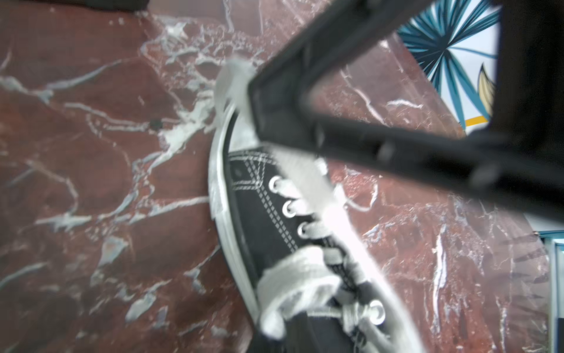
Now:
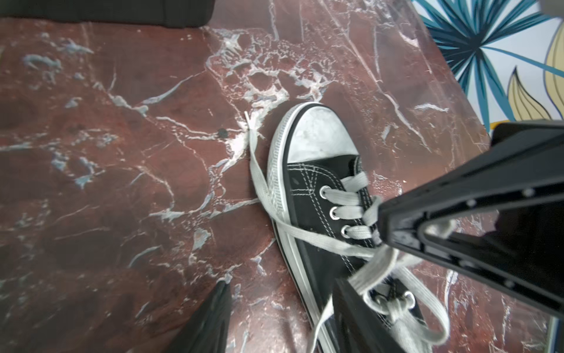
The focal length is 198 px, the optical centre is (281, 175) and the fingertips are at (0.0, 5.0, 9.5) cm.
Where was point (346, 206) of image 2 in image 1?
[302, 199]
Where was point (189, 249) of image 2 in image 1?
[93, 265]
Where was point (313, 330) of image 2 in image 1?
out of view
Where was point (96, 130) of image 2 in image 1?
out of view
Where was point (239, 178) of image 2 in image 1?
[175, 174]
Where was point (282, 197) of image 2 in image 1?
[222, 193]
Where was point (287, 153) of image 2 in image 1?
[229, 141]
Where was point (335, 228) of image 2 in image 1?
[291, 227]
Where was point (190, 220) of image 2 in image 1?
[99, 227]
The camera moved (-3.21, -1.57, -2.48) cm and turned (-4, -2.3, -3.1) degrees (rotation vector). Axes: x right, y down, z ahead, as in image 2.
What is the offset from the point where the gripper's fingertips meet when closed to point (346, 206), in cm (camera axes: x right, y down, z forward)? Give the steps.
Same point in image 1: (302, 199)
Lens distortion: small
With the camera's turn undone = (302, 199) rotated by (4, 2.3, 3.1) degrees = (309, 186)
Disparity in x = 309 - 346 = -37 px
Pixels from centre = 309 - 281 = 28 px
Depth = (focal length · move right - pixels from centre · move ahead) / disparity = (198 · (-3.21) - 28 · (-2.48)) / (-37) = (-635.58 - (-69.44)) / (-37) = -566.14 / (-37) = 15.3 cm
Right of the camera ≈ 5.1 cm
Down from the camera ≈ 2.2 cm
From the fingertips = (right, down, depth) - fingertips = (5.1, 2.2, 15.3) - (0.0, 5.0, 9.5) = (5.1, -2.8, 5.8) cm
Between the fingers? no
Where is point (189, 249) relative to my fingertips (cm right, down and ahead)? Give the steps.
Same point in image 1: (93, 265)
Lens distortion: small
With the camera's turn undone = (93, 265) rotated by (4, 2.3, 3.1) degrees = (108, 237)
Disparity in x = 108 - 189 = -81 px
Pixels from centre = 108 - 281 = -173 px
Depth = (focal length · move right - pixels from centre · move ahead) / disparity = (198 · (-3.21) - (-173) · (-2.48)) / (-81) = (-635.58 - 429.04) / (-81) = -1064.62 / (-81) = 13.1 cm
Right of the camera ≈ -6.1 cm
Down from the camera ≈ 4.6 cm
From the fingertips = (right, down, depth) - fingertips = (-6.1, 4.6, 13.1) - (0.0, 5.0, 9.5) = (-6.1, -0.4, 3.6) cm
Between the fingers? no
